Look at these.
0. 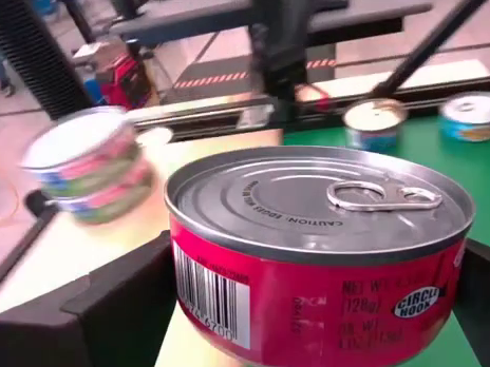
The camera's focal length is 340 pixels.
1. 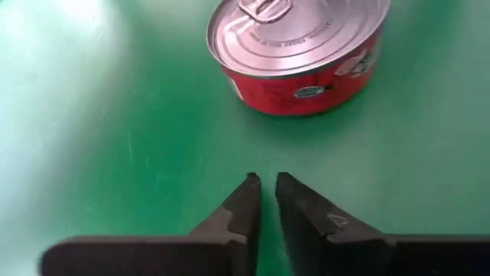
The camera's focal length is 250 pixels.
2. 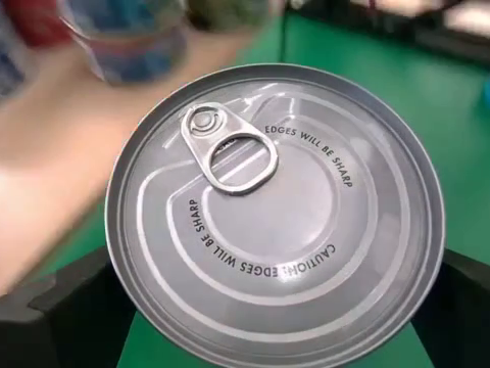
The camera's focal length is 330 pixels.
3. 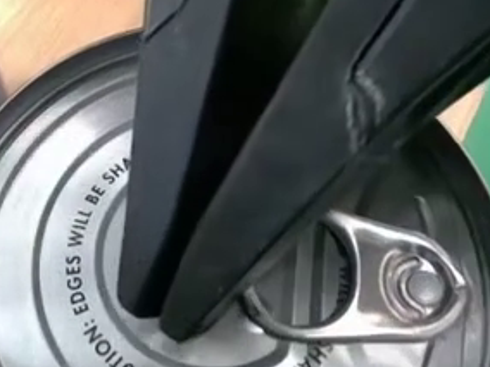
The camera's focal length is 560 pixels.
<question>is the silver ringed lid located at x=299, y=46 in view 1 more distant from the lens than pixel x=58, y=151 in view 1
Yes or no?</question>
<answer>no</answer>
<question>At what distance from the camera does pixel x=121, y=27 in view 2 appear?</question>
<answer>~21.3 centimeters</answer>
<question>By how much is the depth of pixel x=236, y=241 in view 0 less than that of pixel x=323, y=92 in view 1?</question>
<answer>4.0 centimeters</answer>
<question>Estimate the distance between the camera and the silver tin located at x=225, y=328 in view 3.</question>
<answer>~7.6 centimeters</answer>
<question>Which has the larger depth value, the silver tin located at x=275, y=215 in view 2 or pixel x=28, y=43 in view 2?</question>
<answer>pixel x=28, y=43 in view 2</answer>
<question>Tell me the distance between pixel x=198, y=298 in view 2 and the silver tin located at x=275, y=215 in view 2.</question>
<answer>~2.6 centimeters</answer>
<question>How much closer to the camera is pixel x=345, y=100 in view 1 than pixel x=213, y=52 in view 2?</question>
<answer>14.8 centimeters</answer>
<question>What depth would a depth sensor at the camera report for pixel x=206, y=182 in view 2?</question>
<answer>~8.2 centimeters</answer>
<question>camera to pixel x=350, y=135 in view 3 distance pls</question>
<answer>~6.0 centimeters</answer>
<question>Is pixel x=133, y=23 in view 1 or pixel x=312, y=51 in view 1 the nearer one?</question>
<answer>pixel x=312, y=51 in view 1</answer>
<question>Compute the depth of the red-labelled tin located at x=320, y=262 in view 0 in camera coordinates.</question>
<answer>~6.4 centimeters</answer>
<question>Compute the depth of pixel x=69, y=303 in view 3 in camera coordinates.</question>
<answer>~7.4 centimeters</answer>
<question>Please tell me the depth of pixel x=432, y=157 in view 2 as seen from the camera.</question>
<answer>~37.9 centimeters</answer>
